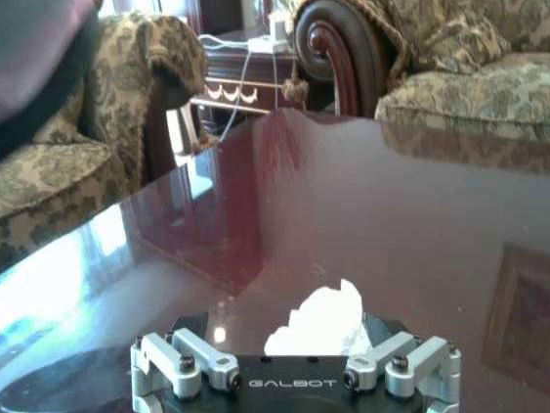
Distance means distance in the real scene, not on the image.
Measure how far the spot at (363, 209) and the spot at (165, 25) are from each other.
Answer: Close to 30.5 inches.
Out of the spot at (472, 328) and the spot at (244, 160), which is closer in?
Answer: Should be the spot at (472, 328).
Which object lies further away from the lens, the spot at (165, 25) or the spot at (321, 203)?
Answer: The spot at (165, 25) is further away.
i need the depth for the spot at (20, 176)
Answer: Its depth is about 29.0 inches.
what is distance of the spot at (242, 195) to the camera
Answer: 17.9 inches from the camera.
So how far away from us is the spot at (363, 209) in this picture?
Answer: It's roughly 15.8 inches from the lens.
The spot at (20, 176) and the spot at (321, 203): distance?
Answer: Just about 29.2 inches.
